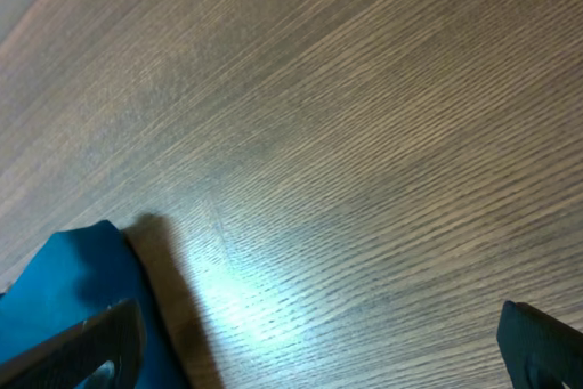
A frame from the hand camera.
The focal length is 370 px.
how far the blue fabric seen at x=83, y=273 from gripper fingers
18.9 cm
